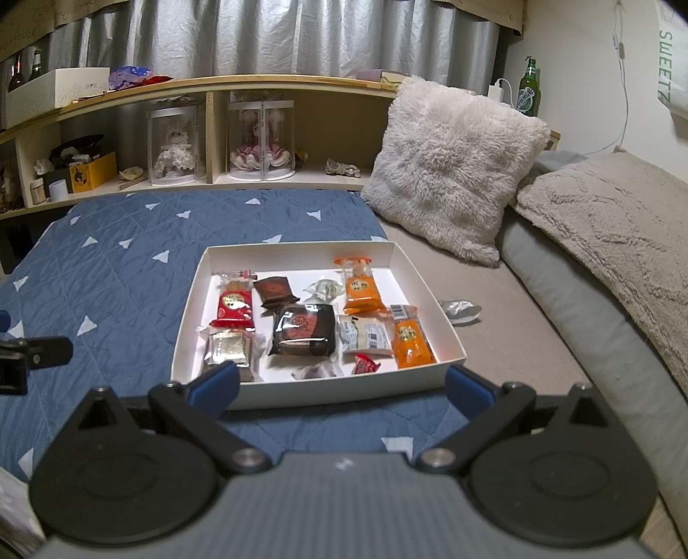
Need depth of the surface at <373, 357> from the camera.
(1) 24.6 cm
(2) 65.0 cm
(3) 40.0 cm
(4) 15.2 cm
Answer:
(3) 40.0 cm
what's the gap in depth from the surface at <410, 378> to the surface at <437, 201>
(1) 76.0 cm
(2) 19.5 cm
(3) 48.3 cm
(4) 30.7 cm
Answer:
(4) 30.7 cm
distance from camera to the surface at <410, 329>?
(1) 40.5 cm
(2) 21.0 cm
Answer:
(1) 40.5 cm
